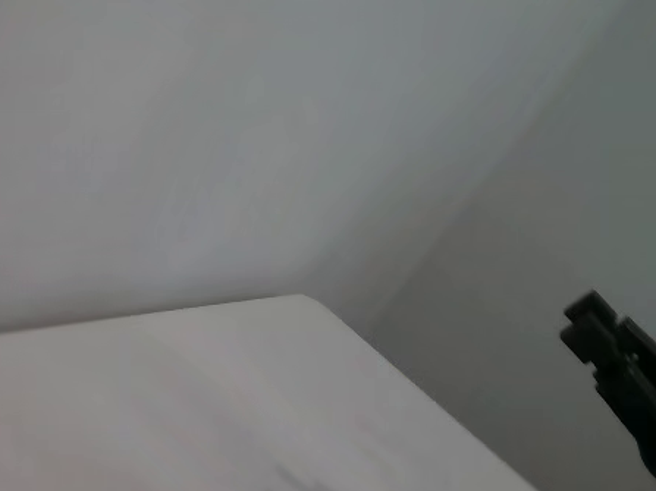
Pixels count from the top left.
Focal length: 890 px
Depth reading at the spot at pixel (373, 437) in inches? Just the number.
26.8
Less than 11 in between the lens and the spot at pixel (350, 0)? (yes/no)
no
Could you estimate how far the spot at pixel (96, 295) is from the camera in inches? Just the number.
23.2
Which is closer: the spot at pixel (190, 87), the spot at pixel (21, 75)?
spot at pixel (21, 75)
Of the two, the spot at pixel (539, 414) and the spot at pixel (273, 189), which one is farther back?
spot at pixel (539, 414)
Measure how far the spot at pixel (350, 0) and the spot at pixel (96, 295) are from each other. [inches] Just the number.
10.1
Let me check the distance from the spot at pixel (539, 414) to the spot at pixel (190, 87). [inches] Just the number.
29.0
